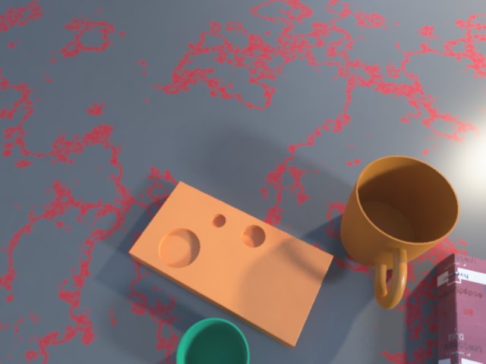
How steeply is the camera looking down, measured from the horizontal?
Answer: 60 deg.
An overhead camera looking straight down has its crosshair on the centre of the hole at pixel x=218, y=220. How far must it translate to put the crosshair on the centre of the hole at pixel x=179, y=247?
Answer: 0.044 meters.
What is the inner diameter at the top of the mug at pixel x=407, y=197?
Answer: 0.077 meters.
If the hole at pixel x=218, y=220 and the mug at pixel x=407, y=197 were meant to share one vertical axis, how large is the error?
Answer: 0.154 meters.
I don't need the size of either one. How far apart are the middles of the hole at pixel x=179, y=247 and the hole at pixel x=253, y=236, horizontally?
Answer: 0.069 meters.
